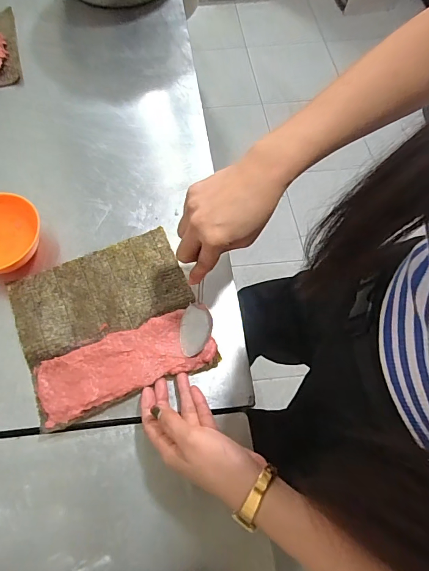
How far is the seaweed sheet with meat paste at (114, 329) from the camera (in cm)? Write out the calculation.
Endpoints: (25, 360), (191, 293)
True size ≈ 20.6 cm
Size in pixels = √((191 − 25)² + (360 − 293)²) = 179 px
Focal length ≈ 370 px
Depth = focal length × true size ÷ size in pixels = 370 × 20.6 ÷ 179 = 42.6 cm
